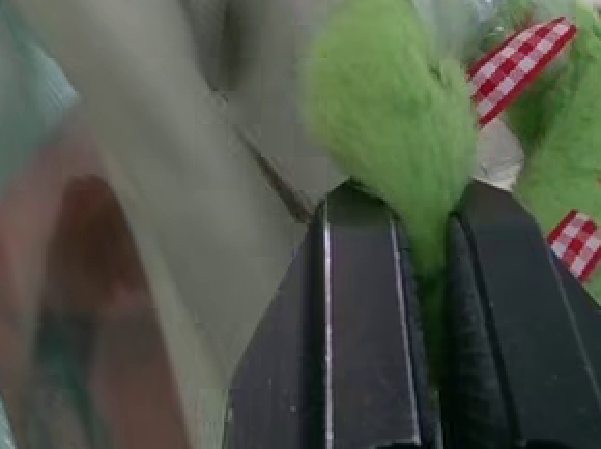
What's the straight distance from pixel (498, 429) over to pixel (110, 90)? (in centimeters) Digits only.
8.1
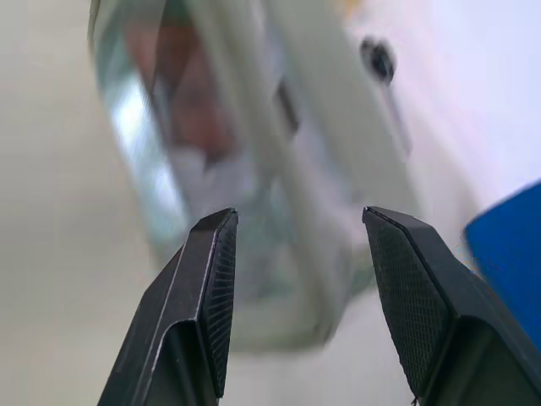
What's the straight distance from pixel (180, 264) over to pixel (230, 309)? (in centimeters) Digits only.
2.1
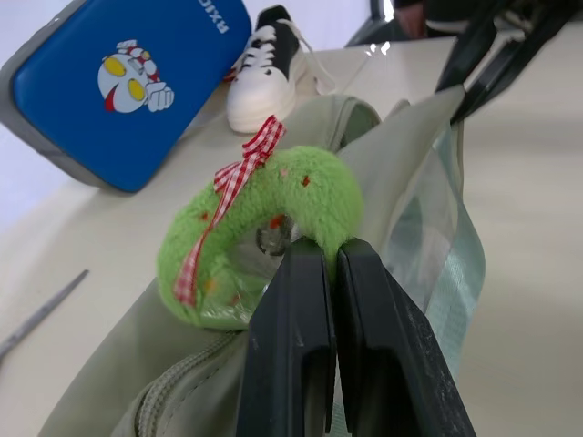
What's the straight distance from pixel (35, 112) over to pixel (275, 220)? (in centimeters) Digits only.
39.9
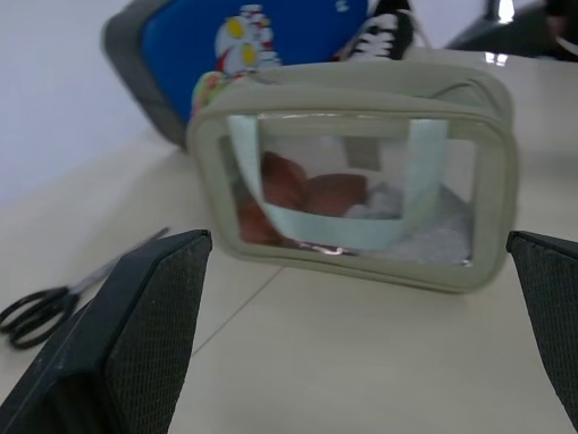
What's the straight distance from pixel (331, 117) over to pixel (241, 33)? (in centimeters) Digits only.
27.8
